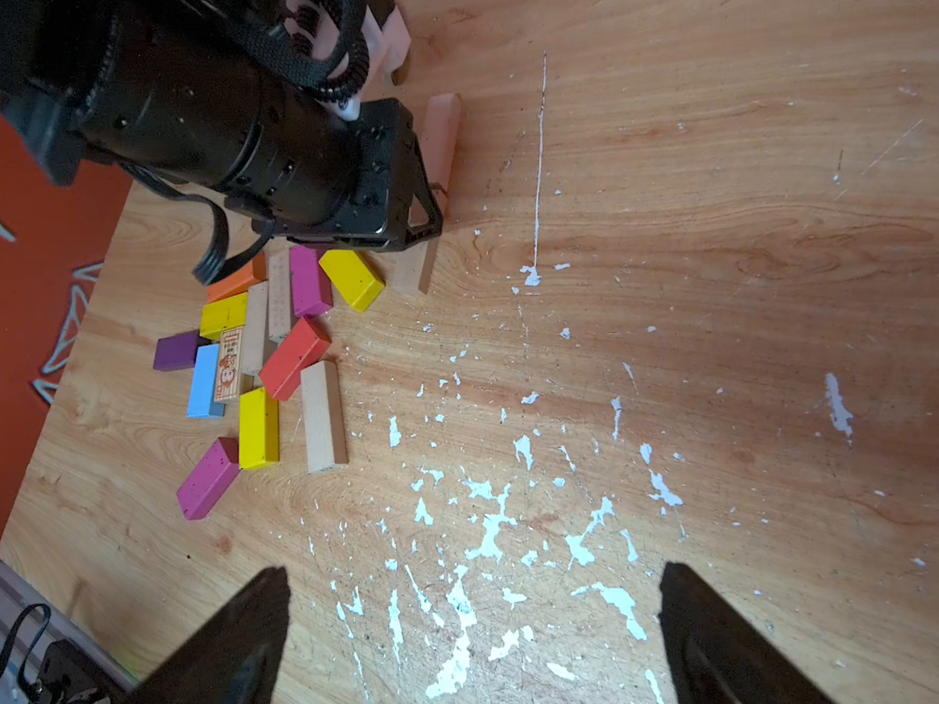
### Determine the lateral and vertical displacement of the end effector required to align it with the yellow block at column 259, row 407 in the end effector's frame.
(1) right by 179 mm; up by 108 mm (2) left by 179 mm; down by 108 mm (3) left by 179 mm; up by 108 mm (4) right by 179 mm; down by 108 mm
2

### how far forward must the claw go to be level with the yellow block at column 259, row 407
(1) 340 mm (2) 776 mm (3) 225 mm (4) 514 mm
3

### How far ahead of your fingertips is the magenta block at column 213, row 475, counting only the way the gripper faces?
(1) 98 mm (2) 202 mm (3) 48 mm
2

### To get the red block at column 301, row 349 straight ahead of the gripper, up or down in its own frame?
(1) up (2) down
2

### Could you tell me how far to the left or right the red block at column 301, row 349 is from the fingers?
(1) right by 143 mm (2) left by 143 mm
2

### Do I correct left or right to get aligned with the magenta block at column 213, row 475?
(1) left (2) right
1

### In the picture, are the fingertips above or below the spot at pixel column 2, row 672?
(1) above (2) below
1

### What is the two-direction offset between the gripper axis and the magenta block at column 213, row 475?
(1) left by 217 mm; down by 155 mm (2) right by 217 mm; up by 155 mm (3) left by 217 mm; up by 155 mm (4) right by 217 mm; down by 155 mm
1

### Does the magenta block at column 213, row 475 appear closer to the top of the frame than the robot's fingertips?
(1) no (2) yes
2

